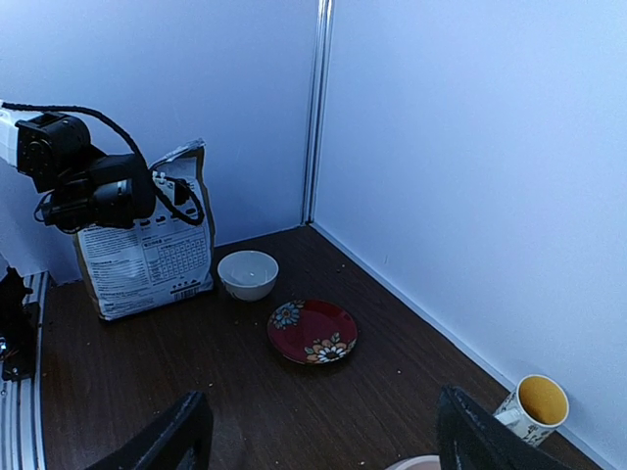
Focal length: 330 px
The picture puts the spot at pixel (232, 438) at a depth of 15.1in.
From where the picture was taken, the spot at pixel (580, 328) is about 15.2in away.
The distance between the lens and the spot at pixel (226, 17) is 23.7in.
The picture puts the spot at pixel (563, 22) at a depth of 12.3in.
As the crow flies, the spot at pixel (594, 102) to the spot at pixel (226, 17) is 27.7in.
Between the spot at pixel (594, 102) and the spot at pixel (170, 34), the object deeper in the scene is the spot at pixel (170, 34).
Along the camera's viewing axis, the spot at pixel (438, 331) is 23.6in out.
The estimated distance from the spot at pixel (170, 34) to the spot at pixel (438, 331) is 31.9in.
